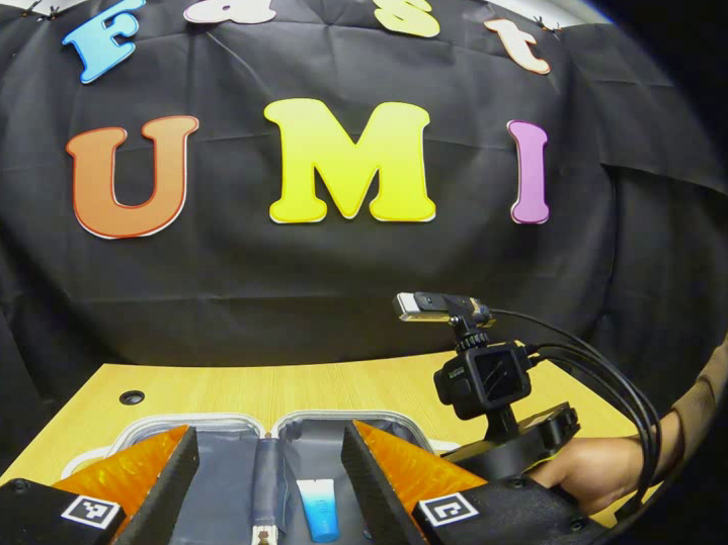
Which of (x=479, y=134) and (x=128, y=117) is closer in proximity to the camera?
(x=128, y=117)

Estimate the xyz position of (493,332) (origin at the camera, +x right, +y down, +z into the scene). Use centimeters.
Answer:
(35.2, 16.7, 79.3)

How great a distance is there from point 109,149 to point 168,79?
0.723ft

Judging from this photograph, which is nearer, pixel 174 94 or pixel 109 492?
pixel 109 492

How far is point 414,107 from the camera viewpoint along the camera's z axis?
0.624 meters

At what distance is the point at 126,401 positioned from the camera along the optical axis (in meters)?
0.414

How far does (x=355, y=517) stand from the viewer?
27.8 centimetres

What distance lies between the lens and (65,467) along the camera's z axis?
0.213 meters

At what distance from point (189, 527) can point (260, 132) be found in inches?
28.20

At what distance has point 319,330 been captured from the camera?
26.10 inches

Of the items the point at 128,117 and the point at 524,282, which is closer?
the point at 128,117

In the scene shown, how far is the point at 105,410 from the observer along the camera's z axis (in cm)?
37.3

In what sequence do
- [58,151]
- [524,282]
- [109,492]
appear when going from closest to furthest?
[109,492] < [58,151] < [524,282]

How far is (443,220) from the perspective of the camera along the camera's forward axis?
681 mm

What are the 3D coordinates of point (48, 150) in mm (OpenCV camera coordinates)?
(-666, -347, 402)

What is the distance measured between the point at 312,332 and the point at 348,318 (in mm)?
85

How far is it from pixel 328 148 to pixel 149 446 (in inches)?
24.14

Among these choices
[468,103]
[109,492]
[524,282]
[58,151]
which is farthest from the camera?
[524,282]

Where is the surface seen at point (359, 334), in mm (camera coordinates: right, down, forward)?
(-6, 152, 692)

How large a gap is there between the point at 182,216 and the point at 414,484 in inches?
24.32

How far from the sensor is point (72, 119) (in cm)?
41.8

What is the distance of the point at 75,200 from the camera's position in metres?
0.456

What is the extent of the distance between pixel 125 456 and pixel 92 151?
71.2cm
